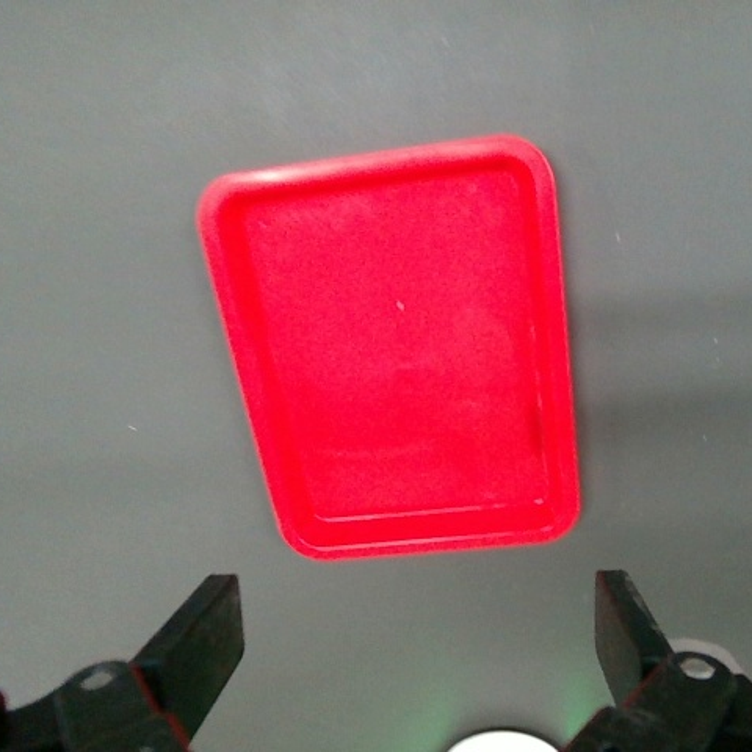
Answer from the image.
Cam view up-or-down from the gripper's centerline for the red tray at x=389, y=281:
Up.
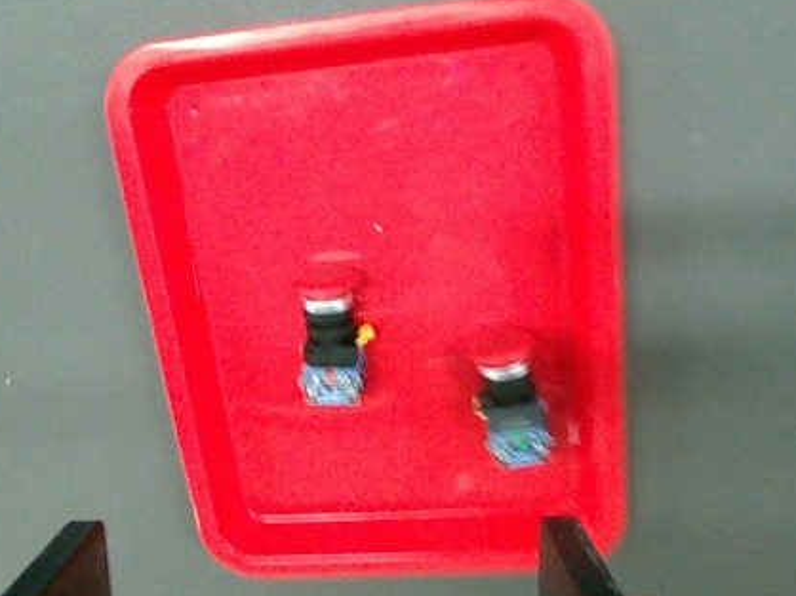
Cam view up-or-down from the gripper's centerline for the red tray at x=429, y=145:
Up.
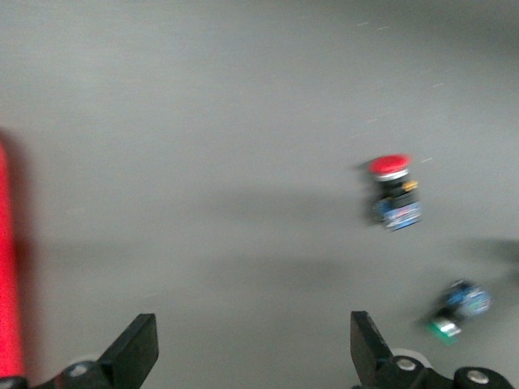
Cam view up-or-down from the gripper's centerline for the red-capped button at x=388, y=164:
Up.
